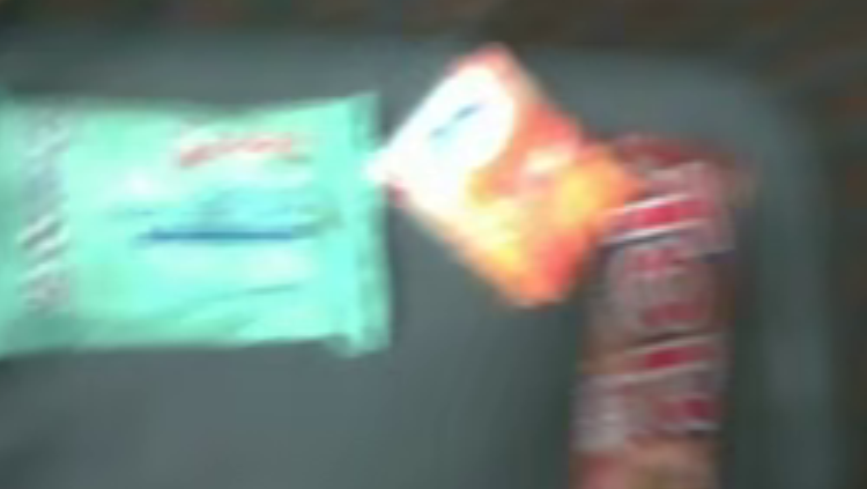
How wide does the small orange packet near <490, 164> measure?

0.078 metres.

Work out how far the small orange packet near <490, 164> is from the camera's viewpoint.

0.373 metres.

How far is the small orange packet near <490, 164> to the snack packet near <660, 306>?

0.080 metres.

